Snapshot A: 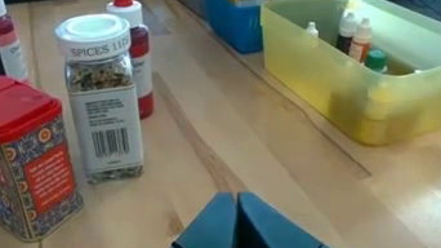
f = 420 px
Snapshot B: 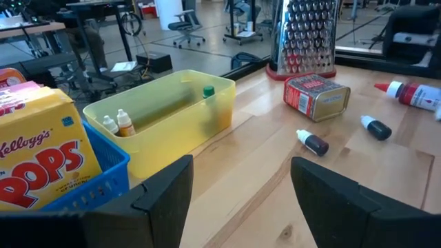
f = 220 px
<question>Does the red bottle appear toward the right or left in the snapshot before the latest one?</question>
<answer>left</answer>
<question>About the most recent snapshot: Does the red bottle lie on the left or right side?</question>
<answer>right</answer>
